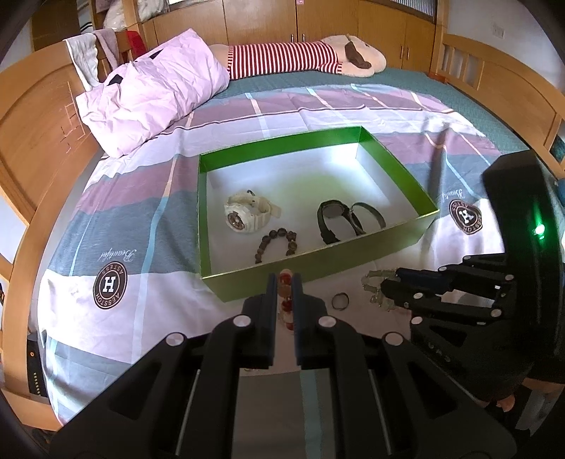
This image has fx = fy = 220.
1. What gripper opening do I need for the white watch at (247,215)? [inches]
Around 2.6in, I'd say.
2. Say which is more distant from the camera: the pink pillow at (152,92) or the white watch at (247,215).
That would be the pink pillow.
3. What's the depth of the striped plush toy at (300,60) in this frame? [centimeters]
Its depth is about 79.7cm.
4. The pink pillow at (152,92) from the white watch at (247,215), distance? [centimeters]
It's about 53.5cm.
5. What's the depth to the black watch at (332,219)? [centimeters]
The camera is 30.5cm from the black watch at (332,219).
